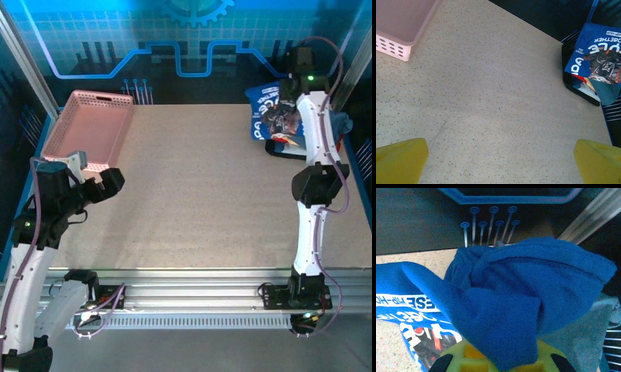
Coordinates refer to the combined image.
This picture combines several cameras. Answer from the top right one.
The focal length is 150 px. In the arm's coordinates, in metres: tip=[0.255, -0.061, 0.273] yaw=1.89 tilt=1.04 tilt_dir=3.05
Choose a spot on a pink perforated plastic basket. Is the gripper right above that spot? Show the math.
Pink perforated plastic basket: pixel (393, 46)
Where the gripper would land: (427, 155)
Gap right in the image ~ -0.105 m
Gap up in the image ~ 0.185 m
Image right, in the arm's axes = (cos(yaw), sin(yaw)) = (cos(1.89), sin(1.89)) = (-0.314, 0.949)
Image up, in the arm's axes = (-sin(yaw), cos(yaw)) = (-0.949, -0.314)
Move = gap right * image right + gap up * image up = -0.105 * (-0.314, 0.949) + 0.185 * (-0.949, -0.314) = (-0.143, -0.158) m
Goal = tip + move = (0.255, -0.061) + (-0.143, -0.158) = (0.112, -0.219) m
Distance to move = sqrt((-0.143)**2 + (-0.158)**2) = 0.213 m
Lined up (within 0.02 m)? 0.213 >= 0.02, so no
